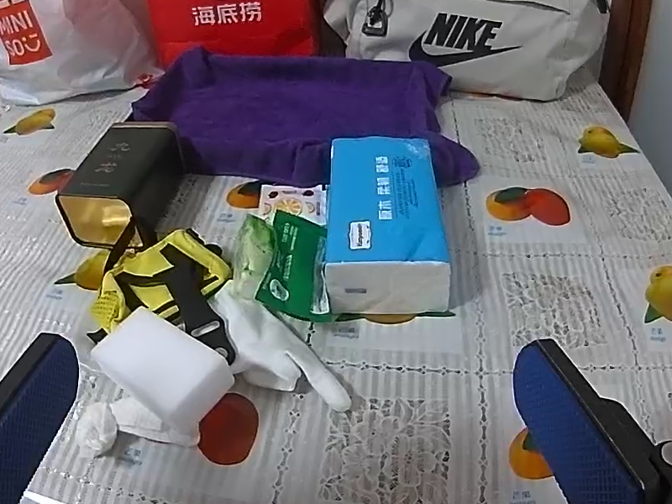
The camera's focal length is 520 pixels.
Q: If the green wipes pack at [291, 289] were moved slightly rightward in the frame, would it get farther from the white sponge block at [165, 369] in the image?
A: yes
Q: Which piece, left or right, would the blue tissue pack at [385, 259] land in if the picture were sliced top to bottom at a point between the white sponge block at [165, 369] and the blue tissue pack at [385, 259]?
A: right
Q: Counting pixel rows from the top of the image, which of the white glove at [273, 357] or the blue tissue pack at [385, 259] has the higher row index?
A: the white glove
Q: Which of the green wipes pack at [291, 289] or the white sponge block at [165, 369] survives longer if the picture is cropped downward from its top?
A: the white sponge block
